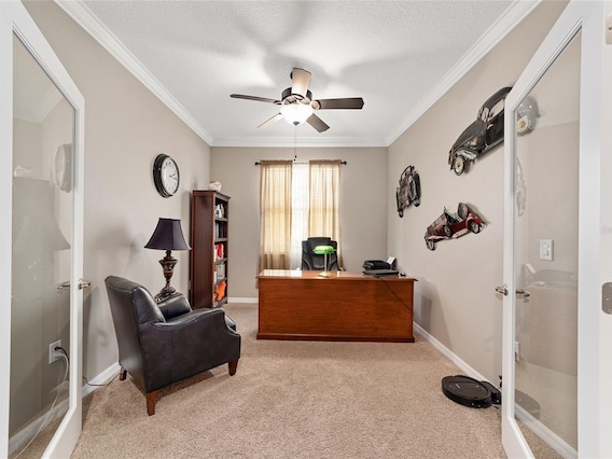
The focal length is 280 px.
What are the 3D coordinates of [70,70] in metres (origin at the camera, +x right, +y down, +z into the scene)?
(-1.63, -1.10, 1.84)

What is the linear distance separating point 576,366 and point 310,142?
428 cm

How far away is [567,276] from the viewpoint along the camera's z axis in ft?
3.85

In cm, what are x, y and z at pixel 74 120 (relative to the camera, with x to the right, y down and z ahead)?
(-132, -62, 153)

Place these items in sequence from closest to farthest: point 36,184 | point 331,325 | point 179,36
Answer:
1. point 36,184
2. point 179,36
3. point 331,325

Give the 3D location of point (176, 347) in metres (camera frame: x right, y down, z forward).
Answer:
(-0.87, 0.79, 1.82)

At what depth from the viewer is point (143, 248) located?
9.09 ft

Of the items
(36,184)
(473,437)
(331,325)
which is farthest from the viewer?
(331,325)

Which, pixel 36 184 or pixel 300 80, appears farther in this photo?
pixel 300 80

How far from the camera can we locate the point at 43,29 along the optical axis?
163 cm

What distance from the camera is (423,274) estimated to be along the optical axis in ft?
11.0

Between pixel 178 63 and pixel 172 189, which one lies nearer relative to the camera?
pixel 178 63

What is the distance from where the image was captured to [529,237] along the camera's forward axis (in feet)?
4.72

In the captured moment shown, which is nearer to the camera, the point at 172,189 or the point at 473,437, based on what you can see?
the point at 473,437

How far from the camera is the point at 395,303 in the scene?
121 inches

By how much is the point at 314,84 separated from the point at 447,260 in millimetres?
2279

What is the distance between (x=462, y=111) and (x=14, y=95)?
3.07 m

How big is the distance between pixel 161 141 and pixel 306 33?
1.98 metres

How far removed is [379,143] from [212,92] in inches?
112

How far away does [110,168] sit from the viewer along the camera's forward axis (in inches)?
88.6

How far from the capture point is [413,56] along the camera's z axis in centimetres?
253

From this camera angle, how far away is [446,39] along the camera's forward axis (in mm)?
2297

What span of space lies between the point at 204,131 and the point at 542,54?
163 inches
